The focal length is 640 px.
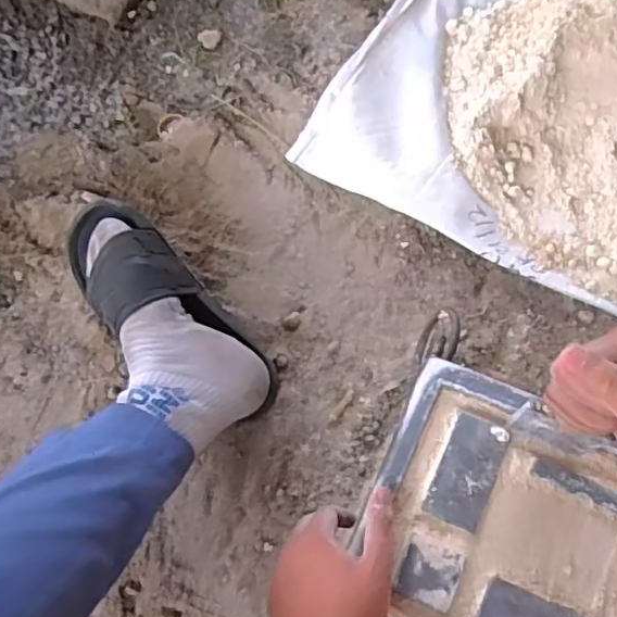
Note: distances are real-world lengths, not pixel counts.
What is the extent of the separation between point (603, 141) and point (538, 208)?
0.398 ft

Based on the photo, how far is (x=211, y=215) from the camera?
80.0cm

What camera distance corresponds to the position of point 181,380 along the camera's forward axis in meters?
0.604

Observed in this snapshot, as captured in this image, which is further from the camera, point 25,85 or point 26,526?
point 25,85

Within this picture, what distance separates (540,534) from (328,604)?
0.606 ft

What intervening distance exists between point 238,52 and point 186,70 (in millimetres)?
74

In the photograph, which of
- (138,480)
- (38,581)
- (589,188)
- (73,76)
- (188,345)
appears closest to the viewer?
(38,581)

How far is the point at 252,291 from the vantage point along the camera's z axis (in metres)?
0.750

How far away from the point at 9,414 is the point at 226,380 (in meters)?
0.280

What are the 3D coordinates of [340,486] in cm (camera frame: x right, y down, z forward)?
(3.4, 18.5, 66.4)

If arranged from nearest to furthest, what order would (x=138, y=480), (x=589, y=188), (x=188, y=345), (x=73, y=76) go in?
(x=138, y=480)
(x=188, y=345)
(x=589, y=188)
(x=73, y=76)

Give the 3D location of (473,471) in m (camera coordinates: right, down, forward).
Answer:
(0.141, 0.139, 0.535)

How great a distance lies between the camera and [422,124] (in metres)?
0.764

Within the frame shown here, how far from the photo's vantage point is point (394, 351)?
2.340 ft

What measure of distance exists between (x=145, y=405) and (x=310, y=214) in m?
0.326

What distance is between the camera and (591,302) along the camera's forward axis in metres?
0.707

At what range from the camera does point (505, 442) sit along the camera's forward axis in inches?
21.40

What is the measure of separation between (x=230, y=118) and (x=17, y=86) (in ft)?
1.009

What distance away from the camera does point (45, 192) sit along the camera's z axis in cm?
80.9

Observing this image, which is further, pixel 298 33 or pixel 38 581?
pixel 298 33

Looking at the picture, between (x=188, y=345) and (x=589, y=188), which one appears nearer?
(x=188, y=345)

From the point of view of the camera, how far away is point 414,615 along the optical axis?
0.503m

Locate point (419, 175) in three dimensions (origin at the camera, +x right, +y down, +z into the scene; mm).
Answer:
(132, -156, 743)
